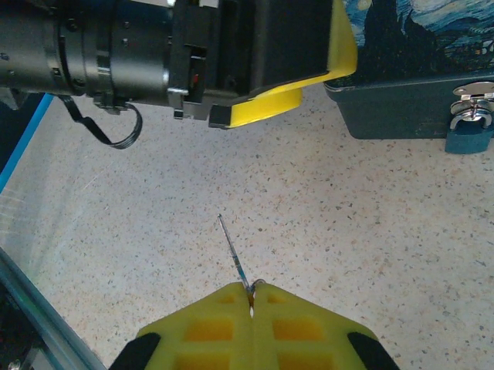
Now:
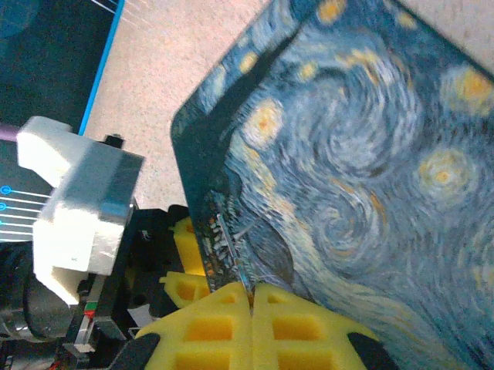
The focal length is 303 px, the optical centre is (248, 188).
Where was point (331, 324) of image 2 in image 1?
on the gripper
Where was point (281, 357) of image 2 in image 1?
on the gripper
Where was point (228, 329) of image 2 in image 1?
on the gripper
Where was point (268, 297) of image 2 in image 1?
on the gripper
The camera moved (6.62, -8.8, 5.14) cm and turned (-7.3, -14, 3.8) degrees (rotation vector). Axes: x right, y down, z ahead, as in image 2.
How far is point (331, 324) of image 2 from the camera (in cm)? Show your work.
Same point in image 1: it moves with the camera, so can't triangulate
Depth by eye: about 6.6 cm
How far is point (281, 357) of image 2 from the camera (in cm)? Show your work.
Same point in image 1: it moves with the camera, so can't triangulate
Depth by eye: about 5.7 cm
